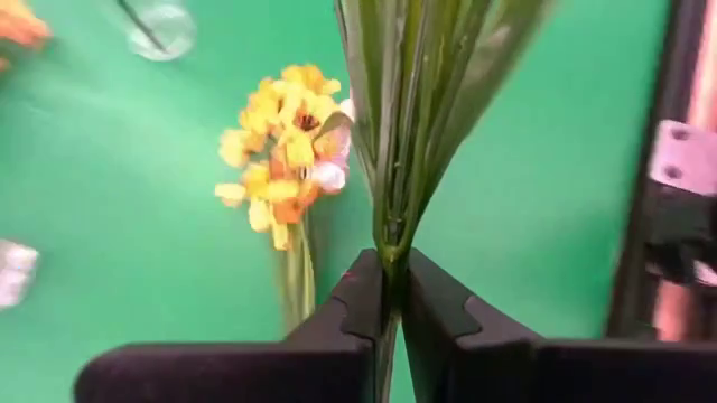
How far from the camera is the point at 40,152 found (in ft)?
0.961

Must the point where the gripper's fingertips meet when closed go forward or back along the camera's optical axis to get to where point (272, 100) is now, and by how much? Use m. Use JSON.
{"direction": "forward", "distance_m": 0.118}

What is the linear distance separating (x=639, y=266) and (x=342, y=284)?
25.6 centimetres

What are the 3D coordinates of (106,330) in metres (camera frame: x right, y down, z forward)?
(-0.180, 0.094, 0.259)

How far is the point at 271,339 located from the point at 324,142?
14.1 cm

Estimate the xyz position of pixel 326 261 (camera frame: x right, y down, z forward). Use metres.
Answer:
(-0.022, 0.044, 0.260)

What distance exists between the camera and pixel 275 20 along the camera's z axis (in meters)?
0.312

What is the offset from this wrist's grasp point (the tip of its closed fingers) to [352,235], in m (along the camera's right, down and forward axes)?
(-0.014, 0.007, 0.155)

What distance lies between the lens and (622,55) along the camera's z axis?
296mm

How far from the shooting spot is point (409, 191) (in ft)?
0.321

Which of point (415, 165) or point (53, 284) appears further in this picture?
point (53, 284)

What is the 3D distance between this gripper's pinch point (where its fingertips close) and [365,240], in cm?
15.6

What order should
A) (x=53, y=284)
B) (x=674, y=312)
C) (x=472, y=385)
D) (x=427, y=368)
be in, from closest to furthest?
(x=472, y=385) → (x=427, y=368) → (x=674, y=312) → (x=53, y=284)

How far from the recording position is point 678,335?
0.230 meters

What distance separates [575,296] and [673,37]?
22.6 cm

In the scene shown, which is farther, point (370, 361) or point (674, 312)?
point (674, 312)

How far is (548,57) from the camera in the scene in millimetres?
297

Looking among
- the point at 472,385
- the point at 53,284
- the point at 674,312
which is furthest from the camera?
the point at 53,284

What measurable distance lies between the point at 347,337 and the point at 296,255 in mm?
206

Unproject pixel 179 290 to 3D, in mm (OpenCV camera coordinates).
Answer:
(-129, 66, 263)

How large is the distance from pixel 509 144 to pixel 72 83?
365mm

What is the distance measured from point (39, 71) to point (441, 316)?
401 mm

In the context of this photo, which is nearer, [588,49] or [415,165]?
[415,165]

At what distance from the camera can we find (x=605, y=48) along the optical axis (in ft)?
0.977

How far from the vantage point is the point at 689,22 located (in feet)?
0.945

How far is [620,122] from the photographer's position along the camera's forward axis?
28.2cm

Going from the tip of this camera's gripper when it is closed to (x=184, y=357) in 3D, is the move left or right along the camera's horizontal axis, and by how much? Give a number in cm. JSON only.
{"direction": "left", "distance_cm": 2.7}
